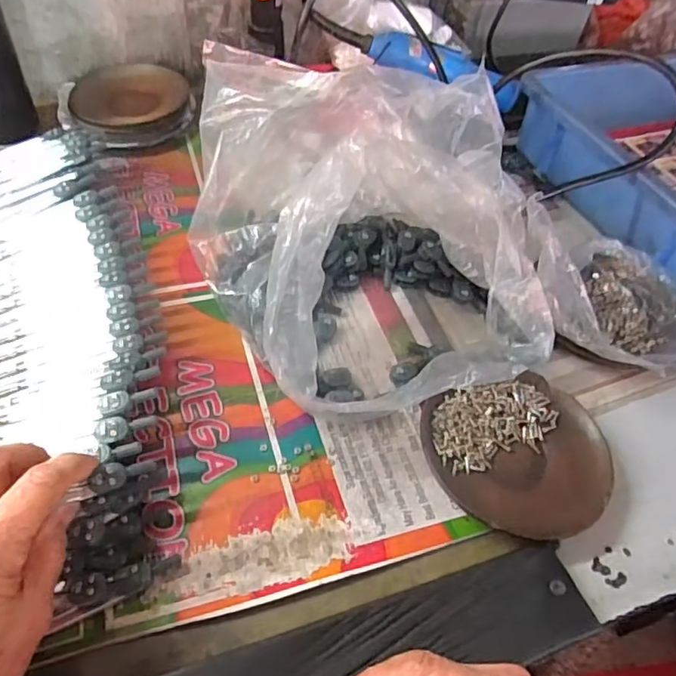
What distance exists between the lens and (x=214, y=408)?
1.207 ft

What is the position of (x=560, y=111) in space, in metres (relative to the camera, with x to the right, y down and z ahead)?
(0.200, -0.204, 0.510)

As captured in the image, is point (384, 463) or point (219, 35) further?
point (219, 35)

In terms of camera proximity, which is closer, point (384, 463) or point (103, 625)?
point (103, 625)

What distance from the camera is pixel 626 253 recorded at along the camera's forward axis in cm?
47.3

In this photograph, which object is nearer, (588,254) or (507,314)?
(507,314)

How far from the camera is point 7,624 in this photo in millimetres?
221

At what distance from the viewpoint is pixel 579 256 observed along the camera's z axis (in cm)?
47.1

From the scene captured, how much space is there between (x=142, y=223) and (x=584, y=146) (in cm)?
38.9

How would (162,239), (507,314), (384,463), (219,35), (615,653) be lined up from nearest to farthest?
(384,463) → (507,314) → (162,239) → (219,35) → (615,653)

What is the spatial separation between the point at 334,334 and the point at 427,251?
10.8 centimetres

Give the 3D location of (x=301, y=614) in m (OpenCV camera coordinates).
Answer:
(-0.019, 0.141, 0.293)

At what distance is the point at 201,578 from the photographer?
0.300 metres

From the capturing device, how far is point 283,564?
1.010ft

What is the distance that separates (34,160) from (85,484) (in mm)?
322

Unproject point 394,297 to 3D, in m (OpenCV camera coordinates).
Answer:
(0.044, -0.032, 0.445)

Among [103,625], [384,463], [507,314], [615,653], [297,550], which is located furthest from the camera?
[615,653]

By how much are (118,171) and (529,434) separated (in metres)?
0.422

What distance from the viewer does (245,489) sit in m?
0.335

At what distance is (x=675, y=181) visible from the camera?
586 millimetres

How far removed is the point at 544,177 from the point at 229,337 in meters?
0.361

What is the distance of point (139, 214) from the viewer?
0.481 m

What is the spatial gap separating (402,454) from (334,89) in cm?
27.8
